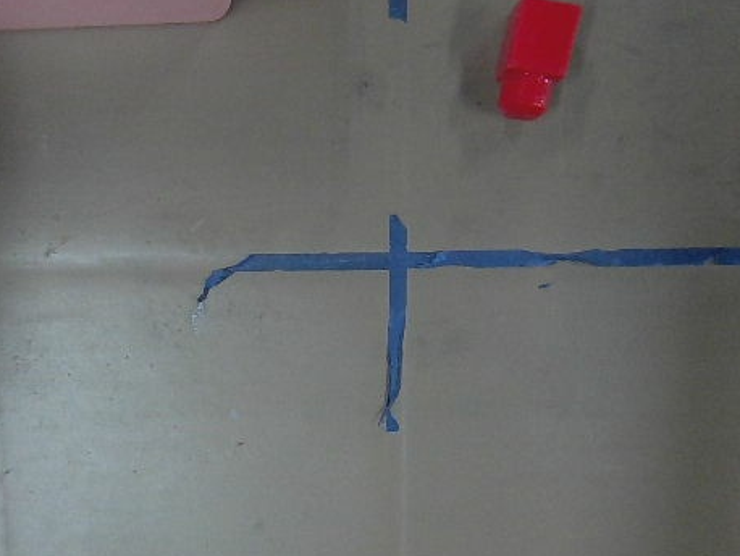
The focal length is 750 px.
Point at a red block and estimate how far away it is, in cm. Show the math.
Location: (542, 28)
Endpoints: (503, 51), (567, 67)
Apparent size = √((567 - 503)² + (67 - 51)²) = 66 px
True size ≈ 3.4 cm
Distance = focal length × true size / apparent size = 750 × 3.4 / 66 = 38.6 cm
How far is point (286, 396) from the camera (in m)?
0.452
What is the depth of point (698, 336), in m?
0.434
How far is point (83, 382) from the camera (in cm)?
45.8
